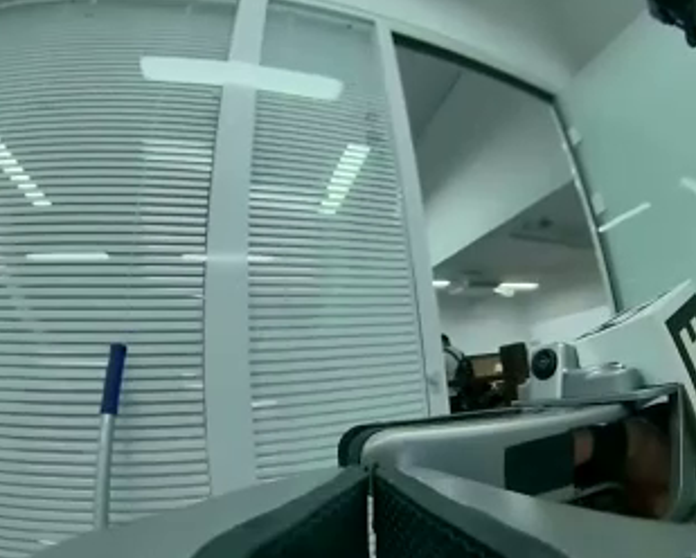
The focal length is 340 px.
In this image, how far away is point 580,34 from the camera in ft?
5.19

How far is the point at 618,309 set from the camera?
3.757ft

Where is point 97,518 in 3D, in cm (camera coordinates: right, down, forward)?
(-46.1, 43.4, 45.8)

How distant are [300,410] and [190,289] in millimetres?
334

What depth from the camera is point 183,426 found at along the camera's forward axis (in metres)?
0.58

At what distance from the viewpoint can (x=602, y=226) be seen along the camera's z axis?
1.21 meters

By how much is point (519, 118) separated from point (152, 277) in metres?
1.66

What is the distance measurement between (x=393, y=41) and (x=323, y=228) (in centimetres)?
86.9

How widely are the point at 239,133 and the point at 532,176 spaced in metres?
1.34

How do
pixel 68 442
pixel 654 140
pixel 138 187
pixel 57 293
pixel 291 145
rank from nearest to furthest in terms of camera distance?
pixel 68 442
pixel 57 293
pixel 138 187
pixel 291 145
pixel 654 140

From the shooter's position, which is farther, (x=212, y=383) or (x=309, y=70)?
(x=309, y=70)

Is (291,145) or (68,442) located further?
(291,145)

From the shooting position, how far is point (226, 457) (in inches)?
22.78

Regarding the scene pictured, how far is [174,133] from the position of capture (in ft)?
2.42

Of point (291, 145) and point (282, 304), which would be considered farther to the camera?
point (291, 145)

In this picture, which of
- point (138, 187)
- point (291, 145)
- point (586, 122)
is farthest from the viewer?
point (586, 122)

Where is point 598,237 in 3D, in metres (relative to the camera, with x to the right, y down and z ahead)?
(1.049, -0.184, 1.230)

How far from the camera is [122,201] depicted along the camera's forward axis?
0.66 metres

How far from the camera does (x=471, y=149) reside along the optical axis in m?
1.44

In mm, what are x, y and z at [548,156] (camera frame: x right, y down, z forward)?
(956, -598, 1441)

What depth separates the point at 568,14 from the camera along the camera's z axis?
1625 mm

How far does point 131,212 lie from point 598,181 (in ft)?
5.37

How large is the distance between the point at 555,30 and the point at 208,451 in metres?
2.72
